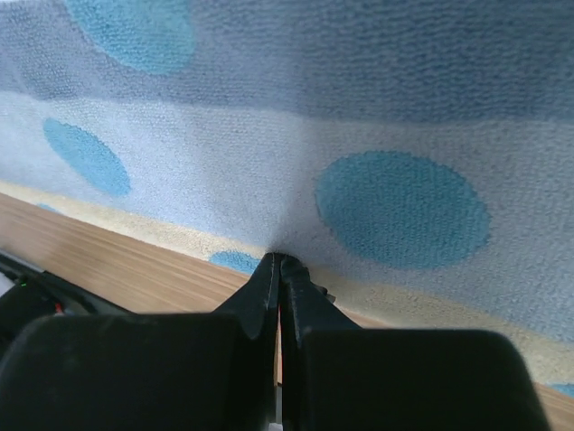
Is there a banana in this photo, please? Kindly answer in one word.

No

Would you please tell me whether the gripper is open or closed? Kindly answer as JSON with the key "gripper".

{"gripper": "closed"}

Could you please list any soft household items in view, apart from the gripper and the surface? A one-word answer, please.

Towel

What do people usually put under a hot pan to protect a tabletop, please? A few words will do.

A trivet or heatproof mat

Quick one: depth of the spot at pixel (289, 84)? No need to be exact. Write numbers in words.

nine centimetres

which is deeper the spot at pixel (14, 165) or the spot at pixel (75, 112)

the spot at pixel (14, 165)

Would the towel seen at (314, 135) be more than 4.8 centimetres from the camera in this shot?

yes

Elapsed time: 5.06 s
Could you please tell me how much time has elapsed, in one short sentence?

The elapsed time is 5.06 s.

